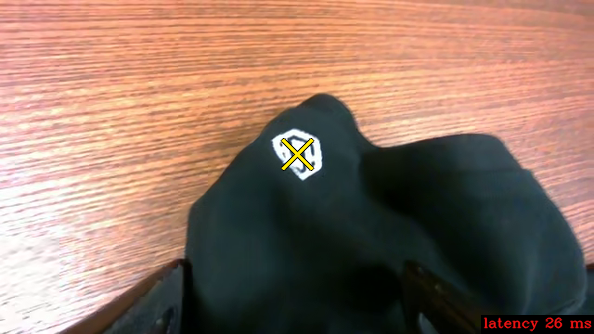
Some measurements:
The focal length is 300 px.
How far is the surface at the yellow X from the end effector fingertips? 45 millimetres
